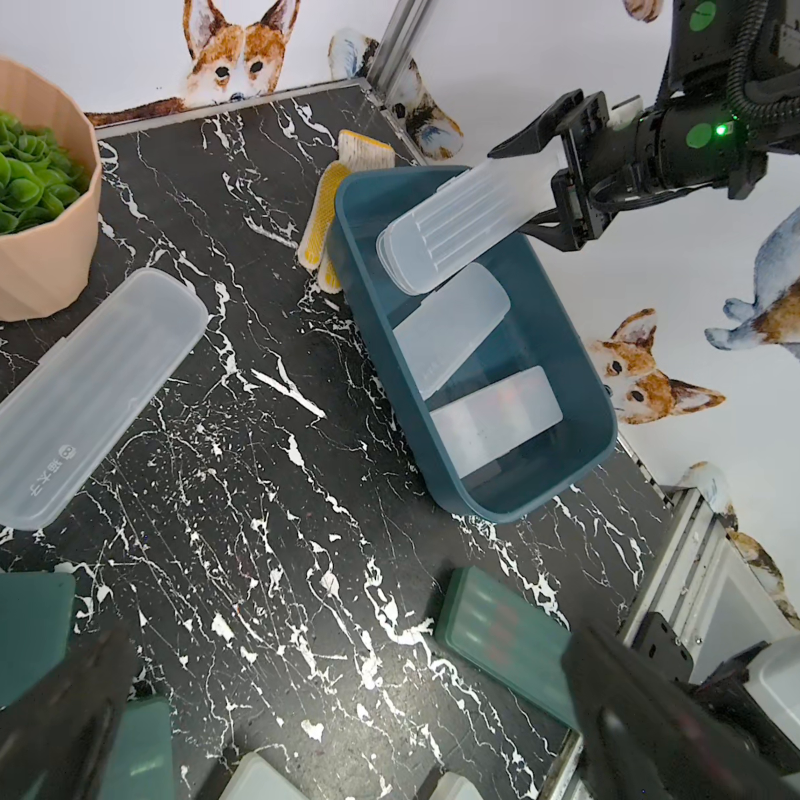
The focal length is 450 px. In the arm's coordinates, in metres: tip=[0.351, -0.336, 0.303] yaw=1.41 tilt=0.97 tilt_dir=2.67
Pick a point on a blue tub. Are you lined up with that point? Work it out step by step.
Blue tub: at (513, 485)
Going straight down, the gripper lands at: (195, 622)
Gap right in the picture ≈ 0.295 m
Gap up in the picture ≈ 0.118 m
Picture right, in the arm's axes = (cos(yaw), sin(yaw)) = (cos(1.41), sin(1.41)) = (0.160, 0.987)
Picture up, in the arm's axes = (-sin(yaw), cos(yaw)) = (-0.987, 0.160)
Move = gap right × picture right + gap up × picture up = 0.295 × (0.160, 0.987) + 0.118 × (-0.987, 0.160) = (-0.069, 0.310) m
Goal = tip + move = (0.351, -0.336) + (-0.069, 0.310) = (0.282, -0.026) m
Length of the move = √((-0.069)² + 0.310²) = 0.318 m
Lined up (within 0.02 m)? 0.318 ≥ 0.02, so no
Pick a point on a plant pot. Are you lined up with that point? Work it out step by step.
Plant pot: at (16, 276)
Going straight down, the gripper lands at: (195, 622)
Gap right in the picture ≈ -0.146 m
Gap up in the picture ≈ 0.190 m
Picture right, in the arm's axes = (cos(yaw), sin(yaw)) = (cos(1.41), sin(1.41)) = (0.160, 0.987)
Picture up, in the arm's axes = (-sin(yaw), cos(yaw)) = (-0.987, 0.160)
Move = gap right × picture right + gap up × picture up = -0.146 × (0.160, 0.987) + 0.190 × (-0.987, 0.160) = (-0.211, -0.114) m
Goal = tip + move = (0.351, -0.336) + (-0.211, -0.114) = (0.140, -0.450) m
Length of the move = √((-0.211)² + (-0.114)²) = 0.240 m
Lined up (within 0.02 m)? 0.240 ≥ 0.02, so no
